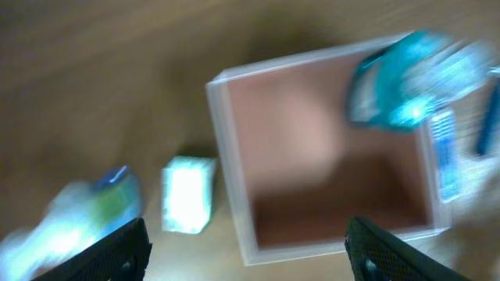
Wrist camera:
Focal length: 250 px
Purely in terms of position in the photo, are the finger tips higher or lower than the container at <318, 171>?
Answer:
Lower.
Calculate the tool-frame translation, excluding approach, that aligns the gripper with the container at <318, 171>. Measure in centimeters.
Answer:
8.9 cm right / 11.1 cm down.
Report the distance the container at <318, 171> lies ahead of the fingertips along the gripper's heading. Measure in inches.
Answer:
8.4 in.
